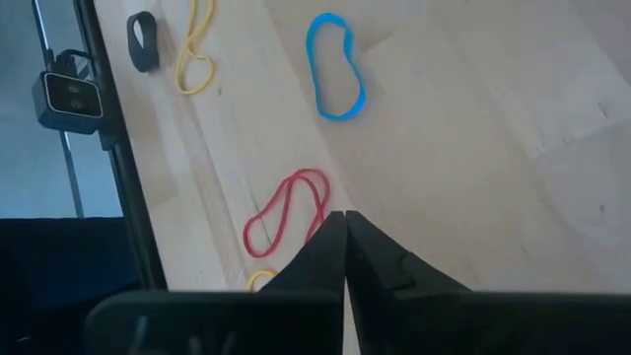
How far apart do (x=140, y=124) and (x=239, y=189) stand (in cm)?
13.9

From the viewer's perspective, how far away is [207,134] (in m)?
0.258

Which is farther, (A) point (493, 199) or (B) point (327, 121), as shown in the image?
(B) point (327, 121)

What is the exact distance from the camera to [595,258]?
14.0cm

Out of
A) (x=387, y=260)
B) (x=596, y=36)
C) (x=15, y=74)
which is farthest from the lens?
(x=15, y=74)

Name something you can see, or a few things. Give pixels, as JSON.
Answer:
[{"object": "red band", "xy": [283, 210]}]

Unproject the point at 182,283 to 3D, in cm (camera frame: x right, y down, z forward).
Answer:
(-10.8, 8.7, 26.2)

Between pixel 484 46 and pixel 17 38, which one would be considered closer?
pixel 484 46

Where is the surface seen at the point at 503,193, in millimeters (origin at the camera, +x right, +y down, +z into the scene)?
(94, 8, 158)

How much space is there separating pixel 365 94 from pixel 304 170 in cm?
6.2

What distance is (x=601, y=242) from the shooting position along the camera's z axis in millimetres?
140

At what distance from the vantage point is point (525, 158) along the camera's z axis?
155 millimetres

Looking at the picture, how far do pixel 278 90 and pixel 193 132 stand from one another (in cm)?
8.8

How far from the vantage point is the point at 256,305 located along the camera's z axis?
34mm

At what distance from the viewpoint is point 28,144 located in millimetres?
1845

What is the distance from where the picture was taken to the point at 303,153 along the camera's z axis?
0.214 meters

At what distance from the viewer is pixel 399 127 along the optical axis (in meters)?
0.185

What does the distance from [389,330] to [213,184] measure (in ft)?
0.698
